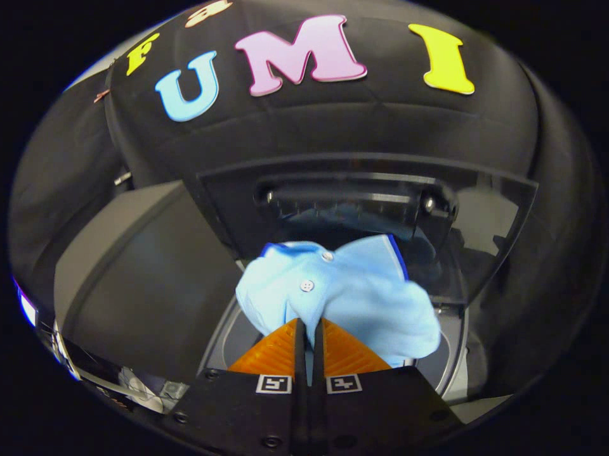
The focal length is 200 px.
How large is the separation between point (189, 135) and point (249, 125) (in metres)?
0.301

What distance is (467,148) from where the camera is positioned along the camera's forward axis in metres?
0.435

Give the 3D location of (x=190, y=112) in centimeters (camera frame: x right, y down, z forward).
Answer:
(-45.6, -52.5, 57.8)

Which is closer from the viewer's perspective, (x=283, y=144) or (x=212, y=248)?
(x=212, y=248)

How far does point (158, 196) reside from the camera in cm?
23.5

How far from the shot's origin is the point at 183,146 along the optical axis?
712 mm

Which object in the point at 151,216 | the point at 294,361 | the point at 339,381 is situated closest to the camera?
the point at 339,381

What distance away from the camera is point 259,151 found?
0.667m

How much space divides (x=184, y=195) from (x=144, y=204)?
68mm

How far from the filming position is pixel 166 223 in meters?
0.239

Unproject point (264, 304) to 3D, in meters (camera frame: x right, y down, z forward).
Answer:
(-0.035, 0.076, 0.162)

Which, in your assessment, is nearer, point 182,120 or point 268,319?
point 268,319

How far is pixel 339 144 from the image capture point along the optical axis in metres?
0.582

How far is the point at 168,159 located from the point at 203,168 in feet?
0.818

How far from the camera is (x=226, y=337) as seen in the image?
0.975ft

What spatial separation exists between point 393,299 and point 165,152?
1088 mm

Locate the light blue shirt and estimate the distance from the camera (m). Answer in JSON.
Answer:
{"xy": [339, 297], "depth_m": 0.154}

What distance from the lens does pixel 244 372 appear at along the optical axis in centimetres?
6.9

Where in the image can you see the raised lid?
(358, 202)
